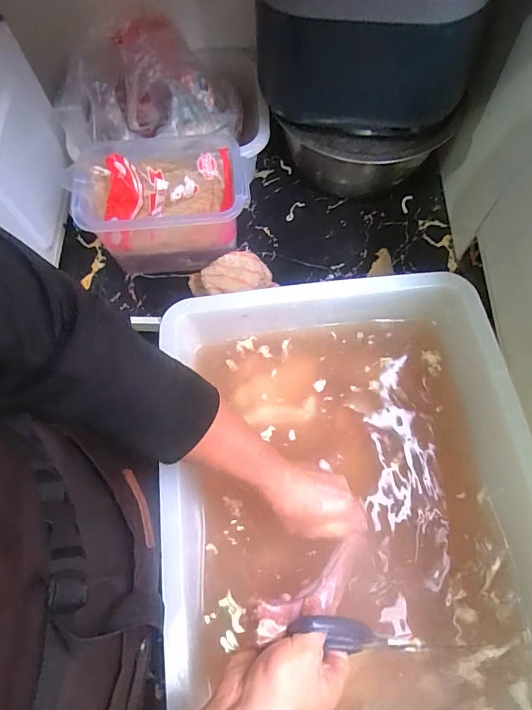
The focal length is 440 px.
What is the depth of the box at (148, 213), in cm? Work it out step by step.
Edge pixels: (70, 202), (246, 202)
True size ≈ 26.8 cm
Size in the image = 246 − 70 = 176 px
Distance = focal length × true size / size in the image = 440 × 26.8 / 176 = 67.0 cm
